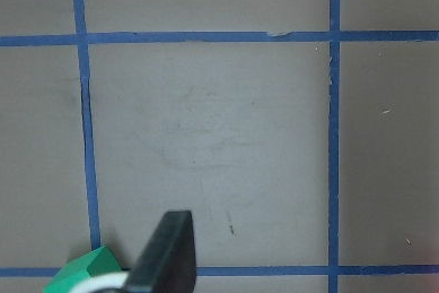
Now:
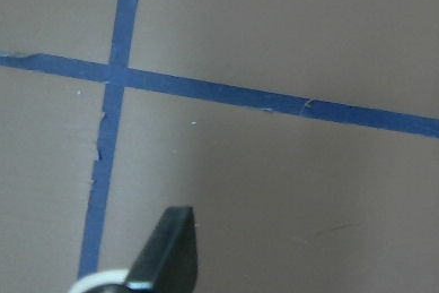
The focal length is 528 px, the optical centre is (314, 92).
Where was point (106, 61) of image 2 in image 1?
[328, 29]
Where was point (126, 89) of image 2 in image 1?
[340, 42]
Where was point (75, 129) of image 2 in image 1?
[316, 69]
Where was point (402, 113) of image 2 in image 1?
out of view
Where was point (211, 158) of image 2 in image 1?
[391, 72]
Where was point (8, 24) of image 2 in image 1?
[273, 18]
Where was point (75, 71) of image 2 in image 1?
[312, 38]
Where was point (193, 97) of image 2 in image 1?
[377, 41]
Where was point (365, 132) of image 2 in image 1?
out of view
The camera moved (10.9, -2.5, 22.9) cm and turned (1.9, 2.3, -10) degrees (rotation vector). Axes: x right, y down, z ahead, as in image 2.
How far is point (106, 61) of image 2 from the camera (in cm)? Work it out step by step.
In image 1: (328, 29)
Lens distortion: small
Without the rotation = (328, 29) rotated by (-1.9, -2.3, 10) degrees = (316, 48)
Parallax in x = 316 − 106 = 210 px
Pixels from centre = 316 − 314 = 2 px
Depth = (focal length × move right − pixels from centre × move ahead) / parallax = (528 × 10.9 − 2 × 22.9) / 210 = (5755.2 − 45.8) / 210 = 5709.4 / 210 = 27.2 cm
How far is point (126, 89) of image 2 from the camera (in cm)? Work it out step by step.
In image 1: (340, 42)
Lens distortion: small
Without the rotation = (340, 42) rotated by (-1.9, -2.3, 10) degrees = (326, 63)
Parallax in x = 326 − 126 = 200 px
Pixels from centre = 326 − 314 = 12 px
Depth = (focal length × move right − pixels from centre × move ahead) / parallax = (528 × 10.9 − 12 × 22.9) / 200 = (5755.2 − 274.8) / 200 = 5480.4 / 200 = 27.4 cm
